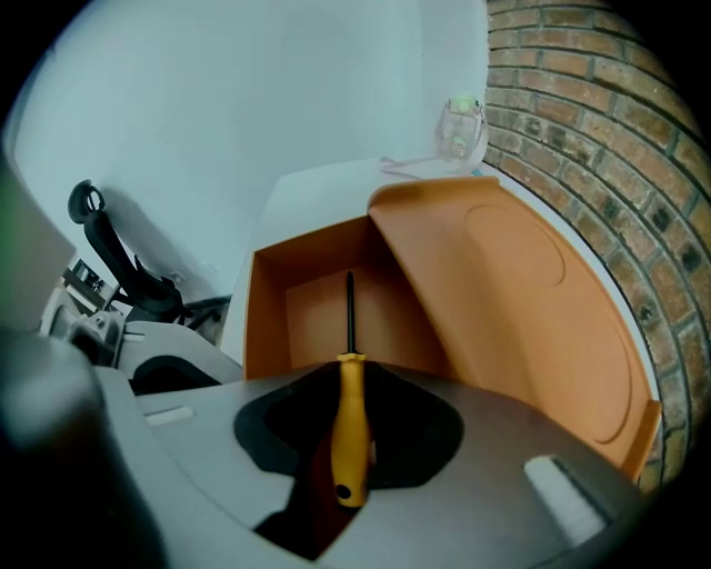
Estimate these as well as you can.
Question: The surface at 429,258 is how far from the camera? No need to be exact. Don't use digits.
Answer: Nine centimetres.

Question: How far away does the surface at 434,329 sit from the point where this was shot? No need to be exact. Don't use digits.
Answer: Seven centimetres.

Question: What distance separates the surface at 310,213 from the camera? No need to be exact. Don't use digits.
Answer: Twenty-five centimetres.

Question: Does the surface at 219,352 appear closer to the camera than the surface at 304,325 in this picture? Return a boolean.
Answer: True

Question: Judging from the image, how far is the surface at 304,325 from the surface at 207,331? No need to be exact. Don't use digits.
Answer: One hundred twelve centimetres.

